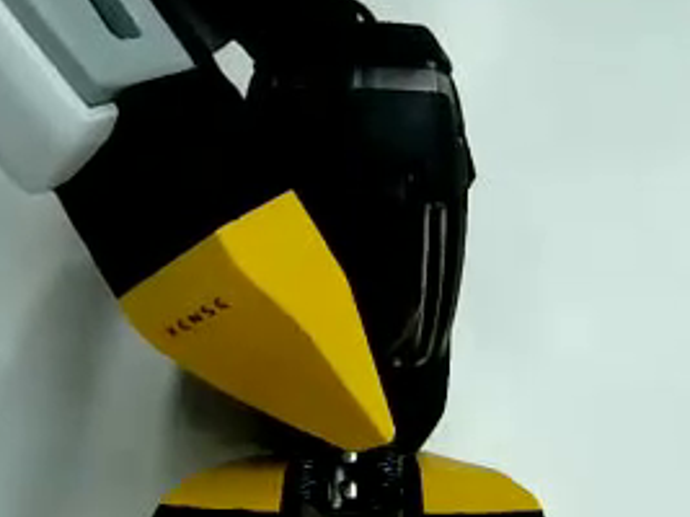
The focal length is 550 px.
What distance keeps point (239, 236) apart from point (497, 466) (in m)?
0.099

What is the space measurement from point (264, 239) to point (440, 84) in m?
0.045

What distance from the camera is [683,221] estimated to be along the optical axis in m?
0.192

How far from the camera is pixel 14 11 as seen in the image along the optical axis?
5.8 cm

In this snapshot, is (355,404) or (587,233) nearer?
(355,404)

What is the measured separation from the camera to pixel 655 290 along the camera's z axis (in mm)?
171

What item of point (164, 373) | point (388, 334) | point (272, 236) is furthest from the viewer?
point (164, 373)

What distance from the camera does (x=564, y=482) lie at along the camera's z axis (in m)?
0.130

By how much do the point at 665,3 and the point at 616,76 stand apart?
16.9 centimetres

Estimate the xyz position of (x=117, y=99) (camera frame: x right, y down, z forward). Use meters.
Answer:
(-0.032, -0.022, 0.070)

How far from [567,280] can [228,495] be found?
0.132 m

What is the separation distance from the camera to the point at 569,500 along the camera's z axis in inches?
4.99

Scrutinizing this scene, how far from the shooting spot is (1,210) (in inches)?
7.61

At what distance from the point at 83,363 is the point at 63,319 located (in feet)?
0.065

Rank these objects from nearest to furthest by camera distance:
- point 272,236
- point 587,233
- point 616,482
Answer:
point 272,236
point 616,482
point 587,233

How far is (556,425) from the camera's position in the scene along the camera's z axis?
0.141m

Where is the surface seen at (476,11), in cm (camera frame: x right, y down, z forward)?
(8.3, -15.2, 30.9)

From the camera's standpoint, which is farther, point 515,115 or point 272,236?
point 515,115

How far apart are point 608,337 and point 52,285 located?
0.606 feet

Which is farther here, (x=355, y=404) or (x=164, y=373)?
(x=164, y=373)

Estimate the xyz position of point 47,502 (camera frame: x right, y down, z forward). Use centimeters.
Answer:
(-7.9, 6.8, 12.2)

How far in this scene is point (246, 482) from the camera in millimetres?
93

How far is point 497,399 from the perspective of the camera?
0.147 m
